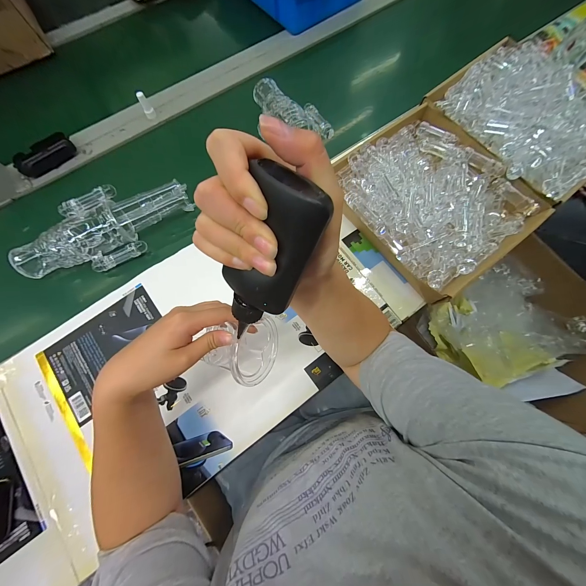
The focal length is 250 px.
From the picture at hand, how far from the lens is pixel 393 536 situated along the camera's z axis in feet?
0.656

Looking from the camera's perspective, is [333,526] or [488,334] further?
[488,334]

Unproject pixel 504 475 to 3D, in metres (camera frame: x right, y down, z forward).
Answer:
(0.146, 0.126, 0.173)

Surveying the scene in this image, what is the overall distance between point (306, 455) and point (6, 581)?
1.415 feet

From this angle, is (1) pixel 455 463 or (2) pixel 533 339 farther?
(2) pixel 533 339

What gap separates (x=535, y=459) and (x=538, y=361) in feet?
1.911

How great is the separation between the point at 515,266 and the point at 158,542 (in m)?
0.855

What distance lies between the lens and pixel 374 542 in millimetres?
207

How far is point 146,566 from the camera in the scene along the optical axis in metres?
0.241

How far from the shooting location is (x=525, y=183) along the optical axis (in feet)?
1.473

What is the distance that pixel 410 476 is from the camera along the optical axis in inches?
8.79

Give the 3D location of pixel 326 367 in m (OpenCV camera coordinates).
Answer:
(0.054, 0.121, 0.408)

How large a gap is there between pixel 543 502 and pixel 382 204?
1.256 feet

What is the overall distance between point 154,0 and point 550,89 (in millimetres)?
944

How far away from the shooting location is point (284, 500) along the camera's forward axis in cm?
28.1

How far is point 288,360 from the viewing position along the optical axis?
0.413m

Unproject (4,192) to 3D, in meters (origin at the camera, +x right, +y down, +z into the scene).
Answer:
(-0.557, -0.194, 0.483)

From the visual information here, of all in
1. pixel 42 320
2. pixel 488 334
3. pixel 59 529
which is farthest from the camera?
pixel 42 320

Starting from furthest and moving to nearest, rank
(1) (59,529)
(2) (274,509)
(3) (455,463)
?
(1) (59,529)
(2) (274,509)
(3) (455,463)

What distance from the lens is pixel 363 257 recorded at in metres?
0.460

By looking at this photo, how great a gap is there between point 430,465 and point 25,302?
1.049 m

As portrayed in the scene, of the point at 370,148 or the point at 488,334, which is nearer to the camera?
the point at 370,148

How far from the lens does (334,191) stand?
0.458 feet
